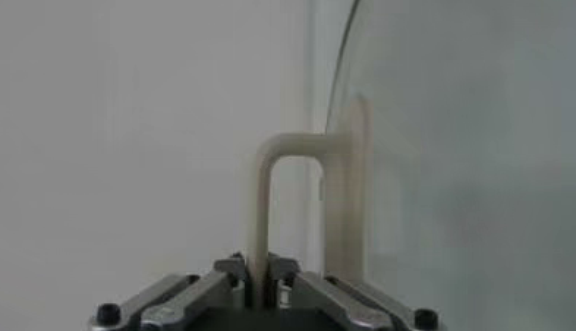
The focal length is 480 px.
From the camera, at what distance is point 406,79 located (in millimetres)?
318

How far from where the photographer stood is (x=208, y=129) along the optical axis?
52.7 centimetres

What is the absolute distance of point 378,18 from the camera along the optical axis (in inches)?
14.22

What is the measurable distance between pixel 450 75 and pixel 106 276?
42.4 cm

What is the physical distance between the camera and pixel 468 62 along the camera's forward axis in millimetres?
253

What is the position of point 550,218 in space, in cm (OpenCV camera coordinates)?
(10.2, 2.1, 20.2)

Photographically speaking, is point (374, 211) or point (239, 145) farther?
point (239, 145)

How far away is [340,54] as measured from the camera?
1.454 feet

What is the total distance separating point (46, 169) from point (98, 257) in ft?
0.372

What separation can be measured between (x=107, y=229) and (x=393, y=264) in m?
0.326

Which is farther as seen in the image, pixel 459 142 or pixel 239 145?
pixel 239 145

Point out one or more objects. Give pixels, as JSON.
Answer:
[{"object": "glass", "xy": [526, 136]}, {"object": "handle", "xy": [260, 204]}]

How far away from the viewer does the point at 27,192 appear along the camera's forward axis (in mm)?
503

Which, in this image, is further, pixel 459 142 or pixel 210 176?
pixel 210 176

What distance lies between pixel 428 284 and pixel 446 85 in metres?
0.115

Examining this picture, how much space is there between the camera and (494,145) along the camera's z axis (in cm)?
23.5

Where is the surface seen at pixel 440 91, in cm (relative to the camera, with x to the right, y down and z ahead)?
(8.4, -4.2, 27.9)

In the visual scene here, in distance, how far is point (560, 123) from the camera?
0.643 ft
